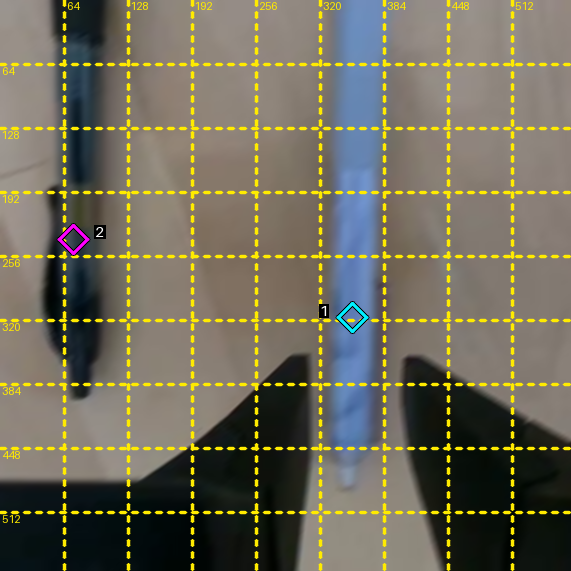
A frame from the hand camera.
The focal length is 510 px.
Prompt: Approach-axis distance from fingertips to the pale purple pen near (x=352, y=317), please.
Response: Approximately 2.0 centimetres

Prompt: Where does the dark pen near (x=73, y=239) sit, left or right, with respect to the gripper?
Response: Left

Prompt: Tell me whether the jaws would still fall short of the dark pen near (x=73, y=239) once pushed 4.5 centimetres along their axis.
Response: No

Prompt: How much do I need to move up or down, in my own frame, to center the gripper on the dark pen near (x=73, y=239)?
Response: Up: 2.3 centimetres

